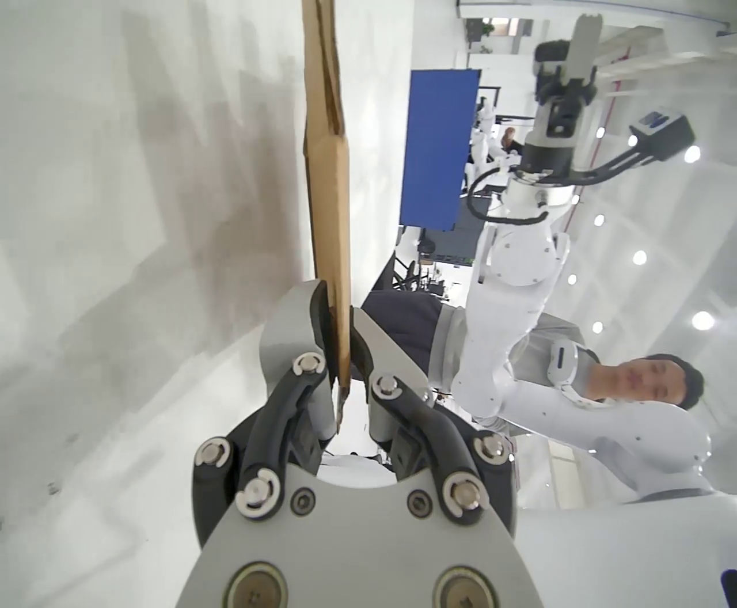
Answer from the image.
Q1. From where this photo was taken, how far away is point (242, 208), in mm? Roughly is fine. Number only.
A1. 161

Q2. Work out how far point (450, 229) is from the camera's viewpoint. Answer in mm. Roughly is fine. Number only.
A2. 1290

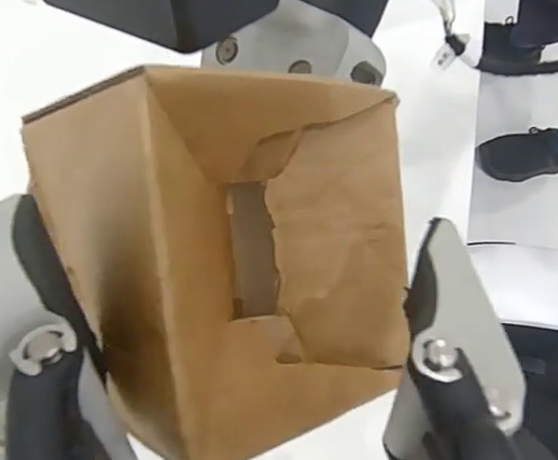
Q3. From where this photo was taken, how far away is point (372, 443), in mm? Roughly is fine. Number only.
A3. 354

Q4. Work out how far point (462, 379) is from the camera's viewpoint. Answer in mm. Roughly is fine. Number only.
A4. 89

